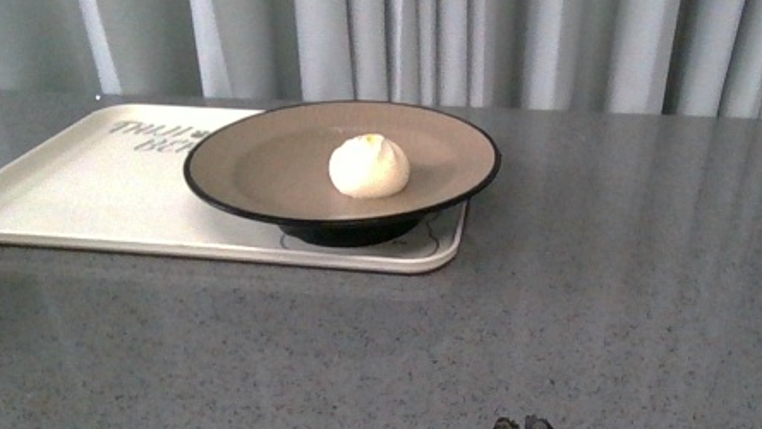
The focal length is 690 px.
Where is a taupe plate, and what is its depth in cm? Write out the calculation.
Pixel: (261, 167)
Opposite edges: (184, 173), (496, 173)
Span in the image = 496 − 184 = 312 px
Real span ≈ 21.4 cm
Depth = focal length × real span ÷ span in the image = 690 × 21.4 ÷ 312 = 47.3 cm
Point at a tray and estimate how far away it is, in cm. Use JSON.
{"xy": [100, 187], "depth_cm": 54.6}
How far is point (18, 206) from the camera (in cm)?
51.4
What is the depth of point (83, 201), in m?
0.53
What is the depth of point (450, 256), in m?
0.45
